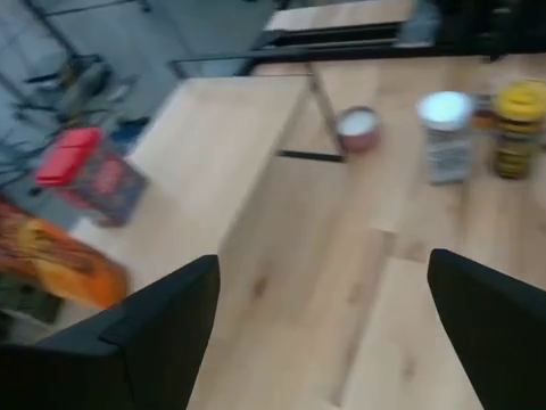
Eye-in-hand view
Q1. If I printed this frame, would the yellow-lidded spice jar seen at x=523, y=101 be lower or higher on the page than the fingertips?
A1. higher

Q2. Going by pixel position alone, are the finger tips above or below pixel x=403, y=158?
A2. below

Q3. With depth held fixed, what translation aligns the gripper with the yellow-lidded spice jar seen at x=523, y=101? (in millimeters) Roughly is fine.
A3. right: 205, then up: 32

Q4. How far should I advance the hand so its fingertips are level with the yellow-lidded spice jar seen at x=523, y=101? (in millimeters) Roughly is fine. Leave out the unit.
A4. 259

